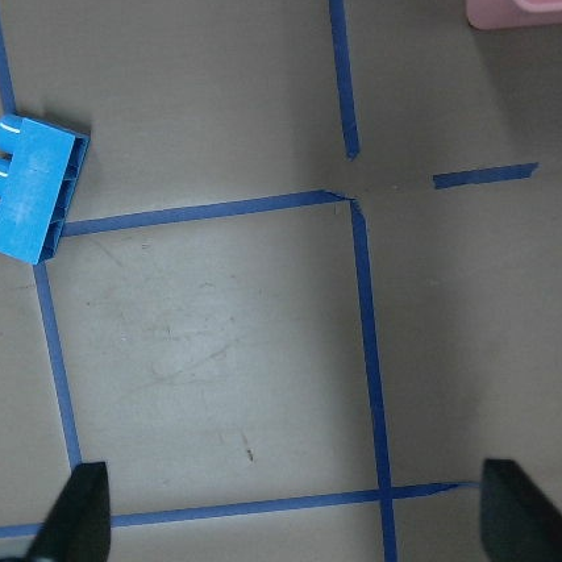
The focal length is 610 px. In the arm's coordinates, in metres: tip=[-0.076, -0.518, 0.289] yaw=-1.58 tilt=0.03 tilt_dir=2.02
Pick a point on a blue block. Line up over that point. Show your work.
Blue block: at (28, 187)
Where the gripper would land: (281, 275)
Error right in the image ≈ -0.172 m
Error up in the image ≈ 0.069 m
Image right, in the arm's axes = (cos(yaw), sin(yaw)) = (cos(-1.58), sin(-1.58)) = (-0.009, -1.000)
Image up, in the arm's axes = (-sin(yaw), cos(yaw)) = (1.000, -0.009)
Move = error right * image right + error up * image up = -0.172 * (-0.009, -1.000) + 0.069 * (1.000, -0.009) = (0.071, 0.171) m
Goal = tip + move = (-0.076, -0.518) + (0.071, 0.171) = (-0.005, -0.347) m
Length of the move = sqrt(0.071^2 + 0.171^2) = 0.185 m
Lined up to begin with (within 0.02 m)? 0.185 >= 0.02, so no
